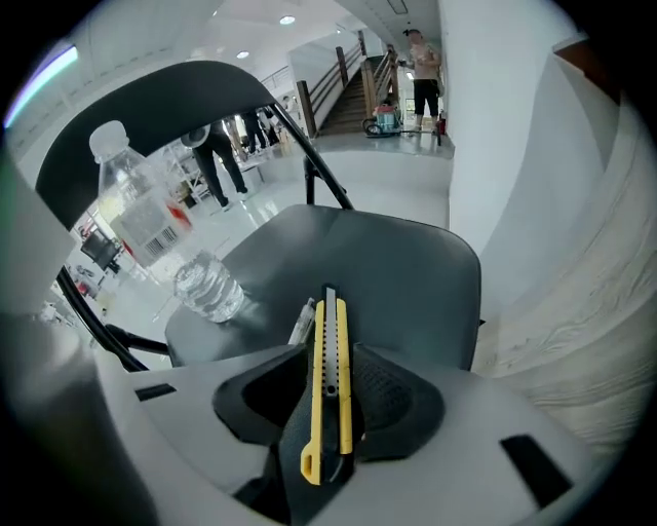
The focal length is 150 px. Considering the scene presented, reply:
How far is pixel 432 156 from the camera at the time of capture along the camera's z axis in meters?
0.891

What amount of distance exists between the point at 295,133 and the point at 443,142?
1998 millimetres

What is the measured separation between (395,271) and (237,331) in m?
0.193

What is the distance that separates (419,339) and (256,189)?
97.15 inches

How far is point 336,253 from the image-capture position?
0.682 ft

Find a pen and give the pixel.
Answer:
[300,322]

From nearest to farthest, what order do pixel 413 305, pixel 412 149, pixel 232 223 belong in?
pixel 413 305, pixel 412 149, pixel 232 223

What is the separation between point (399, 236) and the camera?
8.16 inches

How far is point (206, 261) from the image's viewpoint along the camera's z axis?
13.2 cm

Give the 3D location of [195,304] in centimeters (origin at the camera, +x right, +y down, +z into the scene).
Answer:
(-14.0, 4.0, 12.9)

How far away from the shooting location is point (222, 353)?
13.7cm

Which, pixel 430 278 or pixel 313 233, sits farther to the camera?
pixel 313 233

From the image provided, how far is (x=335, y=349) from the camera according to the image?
10.8 centimetres

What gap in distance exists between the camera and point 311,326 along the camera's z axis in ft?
0.469

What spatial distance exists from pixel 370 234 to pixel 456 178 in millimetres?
1001

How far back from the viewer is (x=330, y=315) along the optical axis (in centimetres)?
12.3

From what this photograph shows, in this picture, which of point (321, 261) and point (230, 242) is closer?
point (321, 261)

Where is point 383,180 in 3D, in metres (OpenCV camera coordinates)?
(0.477, -0.767, 1.233)
